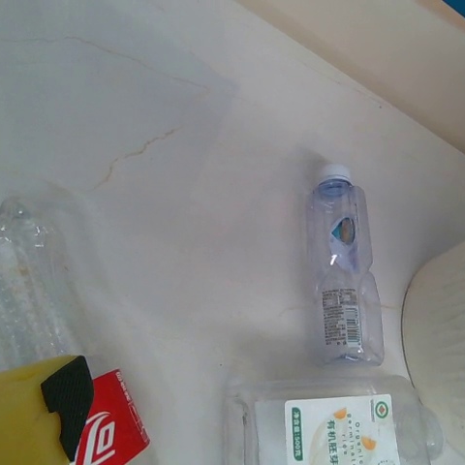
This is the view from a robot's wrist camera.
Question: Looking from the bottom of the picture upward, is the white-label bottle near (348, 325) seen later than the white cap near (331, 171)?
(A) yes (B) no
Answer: B

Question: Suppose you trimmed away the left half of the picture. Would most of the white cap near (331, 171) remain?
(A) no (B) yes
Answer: B

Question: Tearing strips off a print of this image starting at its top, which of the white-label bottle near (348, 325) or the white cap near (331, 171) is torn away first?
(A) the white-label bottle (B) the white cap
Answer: B

